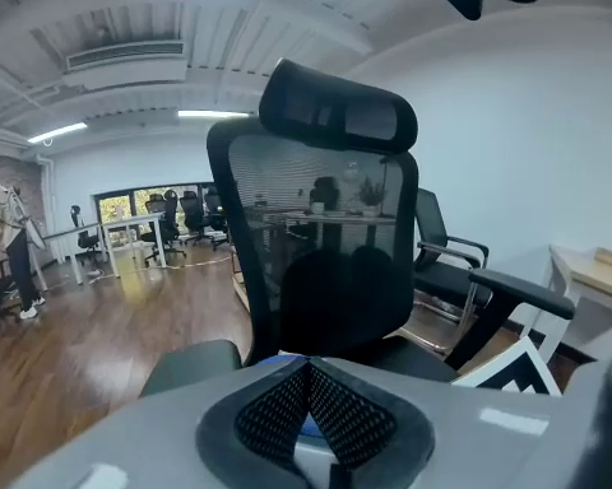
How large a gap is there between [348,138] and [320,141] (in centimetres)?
6.9

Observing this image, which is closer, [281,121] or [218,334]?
[281,121]

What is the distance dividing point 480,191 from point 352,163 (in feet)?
5.180

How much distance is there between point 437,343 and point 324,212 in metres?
1.300

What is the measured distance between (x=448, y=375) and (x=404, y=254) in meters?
0.346

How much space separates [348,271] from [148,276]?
2688 millimetres

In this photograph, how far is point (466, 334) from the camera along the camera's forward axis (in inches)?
14.80

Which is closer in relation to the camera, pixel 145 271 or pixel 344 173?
pixel 344 173

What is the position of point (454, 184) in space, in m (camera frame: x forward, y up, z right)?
(1.445, 0.569, 1.311)

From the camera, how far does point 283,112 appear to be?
0.327 metres

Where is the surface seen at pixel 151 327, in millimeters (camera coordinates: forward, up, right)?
(1149, -605, -1184)

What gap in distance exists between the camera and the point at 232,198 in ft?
1.111

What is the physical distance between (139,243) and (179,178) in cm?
169.9

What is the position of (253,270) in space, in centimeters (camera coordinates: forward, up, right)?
(34.6, -4.7, -9.8)

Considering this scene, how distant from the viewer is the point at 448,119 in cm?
138.6

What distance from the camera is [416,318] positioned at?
134.6cm

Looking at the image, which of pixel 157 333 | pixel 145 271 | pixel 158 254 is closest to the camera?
pixel 157 333

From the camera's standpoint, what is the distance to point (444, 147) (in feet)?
4.832

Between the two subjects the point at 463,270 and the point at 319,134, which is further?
the point at 463,270

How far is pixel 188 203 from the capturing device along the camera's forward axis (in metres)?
3.737

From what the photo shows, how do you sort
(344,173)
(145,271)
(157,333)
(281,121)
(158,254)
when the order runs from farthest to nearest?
(158,254) > (145,271) > (157,333) > (344,173) > (281,121)

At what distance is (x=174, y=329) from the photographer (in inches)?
46.15

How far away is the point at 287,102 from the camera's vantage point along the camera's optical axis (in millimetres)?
317
